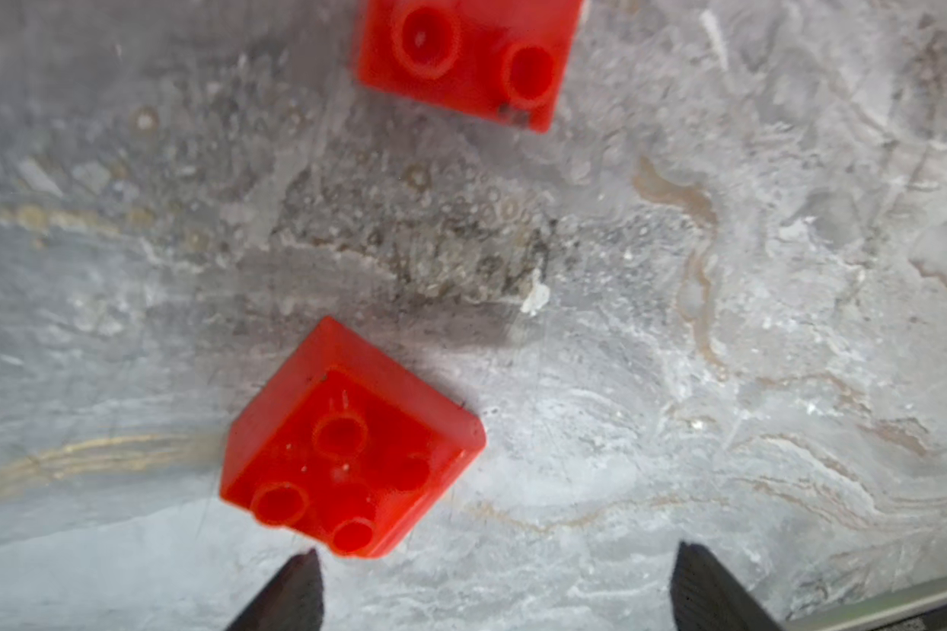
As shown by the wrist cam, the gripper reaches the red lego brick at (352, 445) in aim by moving up.
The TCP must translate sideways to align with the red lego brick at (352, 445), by 2.7 centimeters to the left.
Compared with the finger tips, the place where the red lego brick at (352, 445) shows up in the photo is higher.
